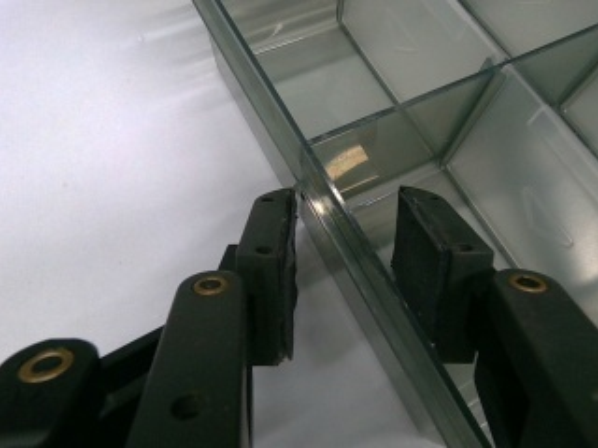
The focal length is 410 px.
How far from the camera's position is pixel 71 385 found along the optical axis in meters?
0.050

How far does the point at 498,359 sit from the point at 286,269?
3.7 centimetres

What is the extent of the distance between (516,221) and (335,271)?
0.049 metres

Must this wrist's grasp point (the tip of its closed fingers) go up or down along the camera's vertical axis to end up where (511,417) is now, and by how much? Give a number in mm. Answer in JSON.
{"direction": "down", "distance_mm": 25}

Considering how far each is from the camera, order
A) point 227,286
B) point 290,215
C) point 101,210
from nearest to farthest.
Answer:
point 227,286, point 290,215, point 101,210

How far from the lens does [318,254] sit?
0.366 ft

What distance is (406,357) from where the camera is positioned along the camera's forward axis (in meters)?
0.069

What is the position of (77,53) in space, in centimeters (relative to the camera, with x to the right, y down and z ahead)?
(-7.3, -5.7, 13.8)

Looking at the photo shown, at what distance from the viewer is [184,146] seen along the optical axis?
0.125 metres

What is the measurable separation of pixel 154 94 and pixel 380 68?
7.4cm

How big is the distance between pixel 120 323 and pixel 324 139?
0.229 ft

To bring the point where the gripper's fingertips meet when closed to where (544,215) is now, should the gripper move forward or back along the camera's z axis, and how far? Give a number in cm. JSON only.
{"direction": "back", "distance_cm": 1.9}

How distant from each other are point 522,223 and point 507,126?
26 millimetres

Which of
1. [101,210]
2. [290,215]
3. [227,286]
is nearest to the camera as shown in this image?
[227,286]

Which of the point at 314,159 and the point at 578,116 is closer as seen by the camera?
the point at 314,159

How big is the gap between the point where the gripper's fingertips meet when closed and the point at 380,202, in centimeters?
1.3

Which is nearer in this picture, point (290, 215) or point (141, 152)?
point (290, 215)

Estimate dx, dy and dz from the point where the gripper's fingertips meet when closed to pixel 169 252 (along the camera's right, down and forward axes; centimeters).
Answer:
(-5.1, 0.6, 0.1)

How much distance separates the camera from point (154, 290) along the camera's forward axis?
0.353 feet

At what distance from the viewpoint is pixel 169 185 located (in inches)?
4.71

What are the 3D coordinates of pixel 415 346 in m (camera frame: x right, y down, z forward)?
(0.018, 0.019, 0.063)

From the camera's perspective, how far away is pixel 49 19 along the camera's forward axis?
0.144 meters

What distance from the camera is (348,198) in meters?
0.117

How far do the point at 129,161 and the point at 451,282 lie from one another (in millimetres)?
98

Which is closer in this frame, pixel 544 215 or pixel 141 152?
pixel 544 215

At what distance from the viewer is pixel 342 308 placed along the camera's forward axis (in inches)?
4.18

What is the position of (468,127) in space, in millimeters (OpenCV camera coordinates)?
(44, -25, 102)
